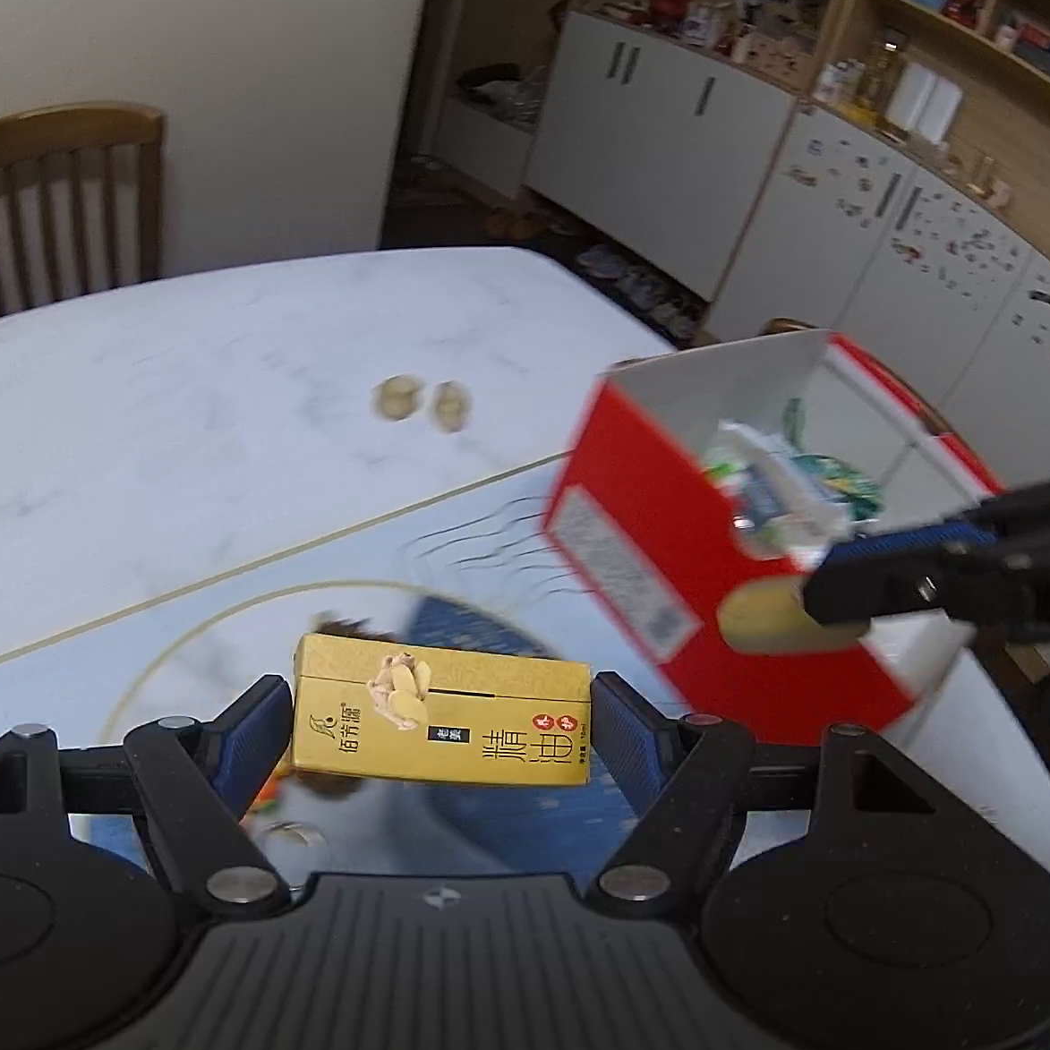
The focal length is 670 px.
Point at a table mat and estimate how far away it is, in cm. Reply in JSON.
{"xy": [483, 826], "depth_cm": 26.5}
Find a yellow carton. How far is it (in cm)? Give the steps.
Pixel: (443, 719)
Edge pixels: (436, 783), (448, 649)
Span in the image = √((448 − 436)² + (783 − 649)²) = 135 px
True span ≈ 3.0 cm
Depth = focal length × true span ÷ span in the image = 670 × 3.0 ÷ 135 = 14.9 cm
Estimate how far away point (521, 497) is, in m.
0.404
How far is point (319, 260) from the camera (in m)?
0.556
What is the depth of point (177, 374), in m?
0.421
